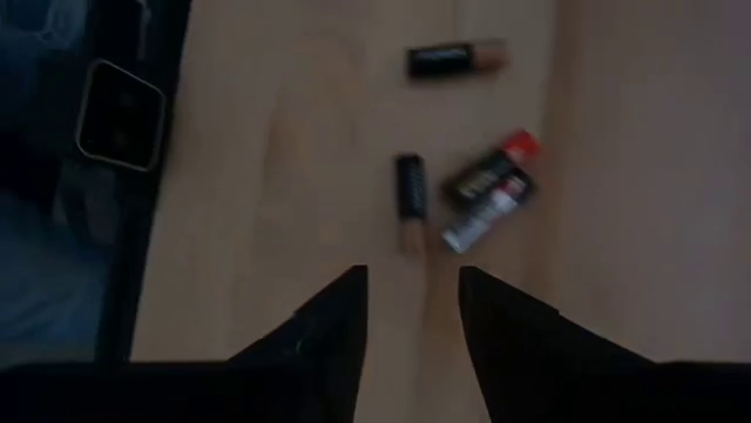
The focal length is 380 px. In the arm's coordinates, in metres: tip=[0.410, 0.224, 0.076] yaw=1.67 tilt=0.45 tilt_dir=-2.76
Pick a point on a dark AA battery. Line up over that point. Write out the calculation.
Dark AA battery: pixel (467, 188)
Where the gripper would land: (421, 262)
Offset right in the picture: about 0.022 m
Offset up in the picture: about 0.035 m
Picture right, in the arm's axes = (cos(yaw), sin(yaw)) = (cos(1.67), sin(1.67)) = (-0.099, 0.995)
Picture up, in the arm's axes = (-sin(yaw), cos(yaw)) = (-0.995, -0.099)
Move = offset right * picture right + offset up * picture up = 0.022 * (-0.099, 0.995) + 0.035 * (-0.995, -0.099) = (-0.037, 0.018) m
Target = tip + move = (0.410, 0.224) + (-0.037, 0.018) = (0.373, 0.242) m
Distance to move = sqrt((-0.037)^2 + 0.018^2) = 0.041 m
Lined up before the move (within 0.02 m)? 0.041 >= 0.02, so no
